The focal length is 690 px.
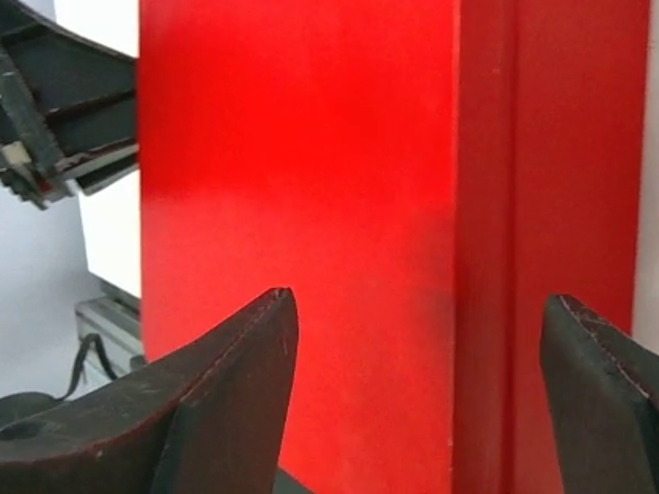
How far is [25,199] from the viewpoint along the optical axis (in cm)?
32.2

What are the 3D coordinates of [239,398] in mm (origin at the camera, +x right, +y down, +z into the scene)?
(-13, 23, 109)

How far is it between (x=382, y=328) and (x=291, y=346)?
0.123 ft

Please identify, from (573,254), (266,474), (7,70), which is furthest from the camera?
(7,70)

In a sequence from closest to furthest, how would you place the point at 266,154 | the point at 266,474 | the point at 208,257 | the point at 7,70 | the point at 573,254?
the point at 266,474 → the point at 573,254 → the point at 266,154 → the point at 208,257 → the point at 7,70

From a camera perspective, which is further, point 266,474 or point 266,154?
point 266,154

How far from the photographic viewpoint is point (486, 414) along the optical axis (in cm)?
16.2

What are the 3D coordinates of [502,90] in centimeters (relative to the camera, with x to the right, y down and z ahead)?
(3.9, -3.5, 15.0)

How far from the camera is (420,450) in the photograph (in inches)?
6.66

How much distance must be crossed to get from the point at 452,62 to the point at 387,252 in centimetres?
5.1

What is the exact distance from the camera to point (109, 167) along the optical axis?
34.1cm

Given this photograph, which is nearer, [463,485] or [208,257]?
[463,485]

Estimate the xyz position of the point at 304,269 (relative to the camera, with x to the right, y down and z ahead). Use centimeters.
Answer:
(-0.7, 0.7, 20.5)

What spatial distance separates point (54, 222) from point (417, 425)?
66.5 centimetres

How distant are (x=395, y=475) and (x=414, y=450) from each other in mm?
13

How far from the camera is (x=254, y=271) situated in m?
0.23

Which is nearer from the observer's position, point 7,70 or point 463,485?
point 463,485

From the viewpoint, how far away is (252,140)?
0.737 feet

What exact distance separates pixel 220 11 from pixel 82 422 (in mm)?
182

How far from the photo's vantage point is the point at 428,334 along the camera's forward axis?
0.16m

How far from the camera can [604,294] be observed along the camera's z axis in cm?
18.4

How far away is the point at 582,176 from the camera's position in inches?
6.68

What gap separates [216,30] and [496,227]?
0.13 metres
